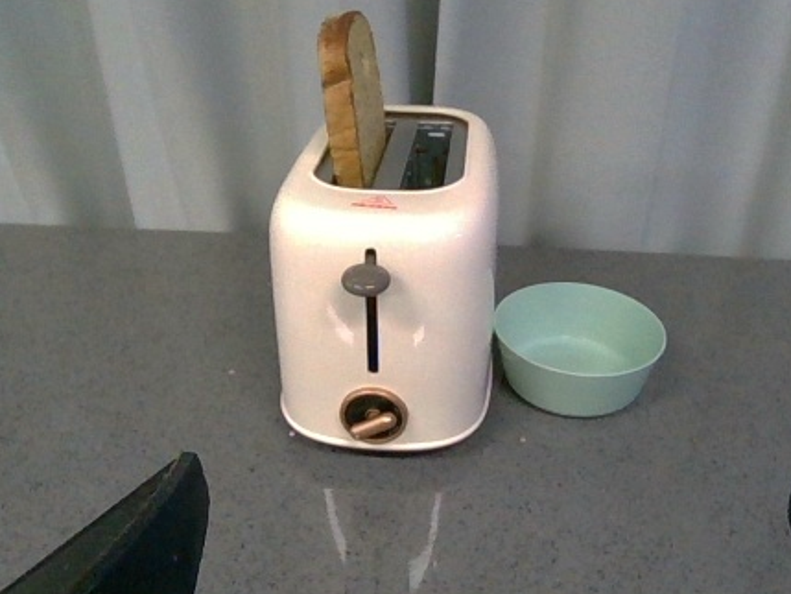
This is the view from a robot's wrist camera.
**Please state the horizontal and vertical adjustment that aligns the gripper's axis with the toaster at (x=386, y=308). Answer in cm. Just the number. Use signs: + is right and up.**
[-3.0, -11.6]

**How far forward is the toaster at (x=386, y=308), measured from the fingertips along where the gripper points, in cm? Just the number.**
26.5

